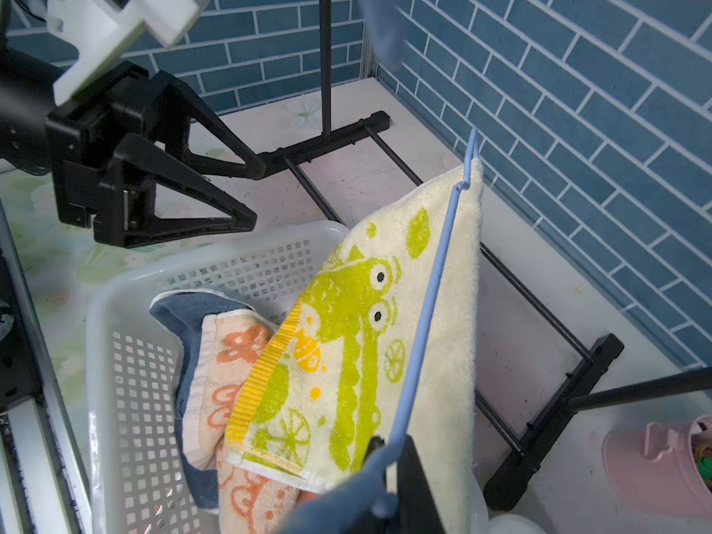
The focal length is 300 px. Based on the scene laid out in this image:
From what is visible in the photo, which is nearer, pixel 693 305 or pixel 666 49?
pixel 666 49

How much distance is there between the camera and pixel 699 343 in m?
0.42

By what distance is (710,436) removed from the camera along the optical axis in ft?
0.91

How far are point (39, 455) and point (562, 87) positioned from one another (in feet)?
2.64

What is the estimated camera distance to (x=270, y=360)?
0.29 m

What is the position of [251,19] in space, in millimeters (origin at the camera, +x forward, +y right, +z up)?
(596, -191, 429)

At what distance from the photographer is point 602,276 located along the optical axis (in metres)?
0.51

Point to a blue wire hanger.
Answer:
(434, 295)

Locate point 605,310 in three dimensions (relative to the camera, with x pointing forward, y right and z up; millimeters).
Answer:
(481, 439, -72)

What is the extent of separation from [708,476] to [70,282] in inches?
29.87

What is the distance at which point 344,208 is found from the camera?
53.8cm

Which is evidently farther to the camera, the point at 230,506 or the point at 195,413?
the point at 195,413

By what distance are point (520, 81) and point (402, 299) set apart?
49.6 cm

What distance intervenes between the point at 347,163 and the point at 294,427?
18.38 inches

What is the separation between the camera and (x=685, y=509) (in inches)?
10.45

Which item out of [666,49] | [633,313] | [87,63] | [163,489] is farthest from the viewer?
[633,313]

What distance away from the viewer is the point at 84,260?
440mm

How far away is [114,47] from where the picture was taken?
0.578 ft
